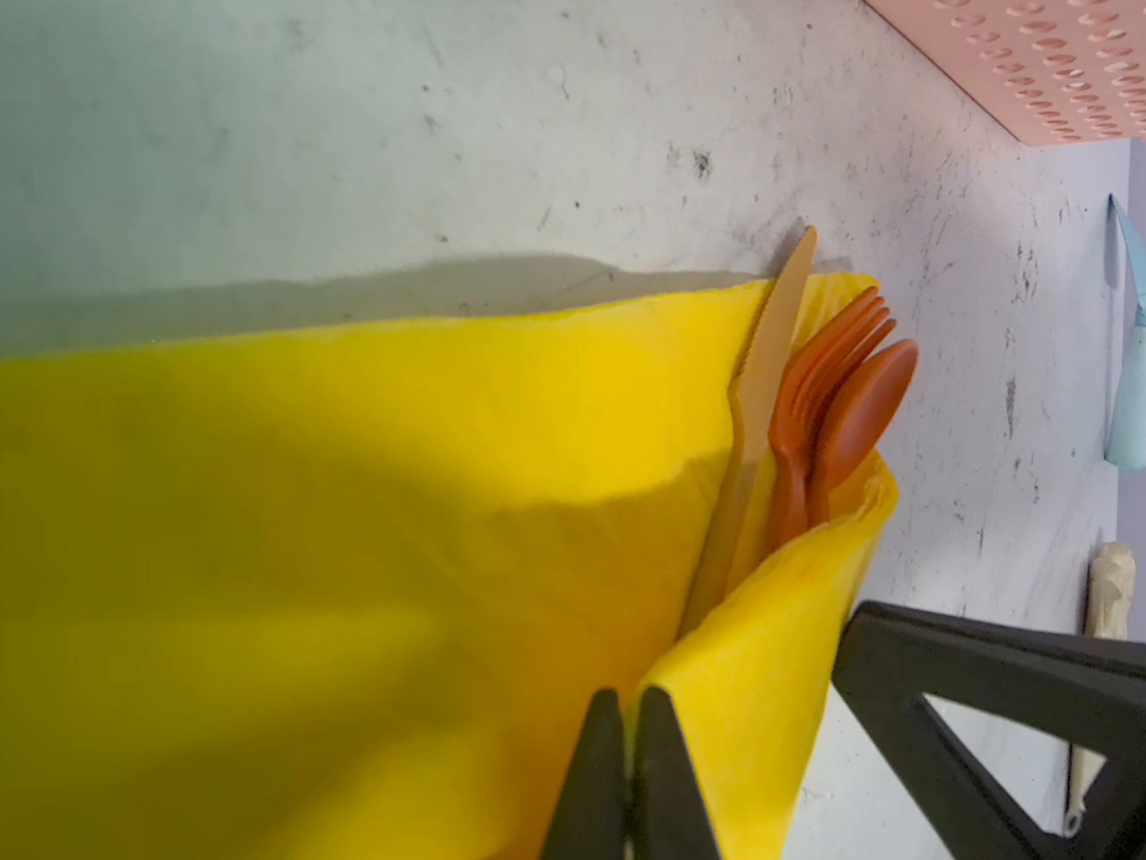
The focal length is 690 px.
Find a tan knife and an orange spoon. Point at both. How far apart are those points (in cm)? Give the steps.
Tan knife: at (755, 387), depth ≈ 15.9 cm
Orange spoon: at (870, 395), depth ≈ 17.7 cm
Gap across the image ≈ 3.3 cm
Depth gap = 17.7 − 15.9 = 1.8 cm
Distance = √(gap across the image² + depth gap²) = √(3.3² + 1.8²) = 3.8 cm
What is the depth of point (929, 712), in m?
0.138
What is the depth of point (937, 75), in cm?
25.6
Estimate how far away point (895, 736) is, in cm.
13.7
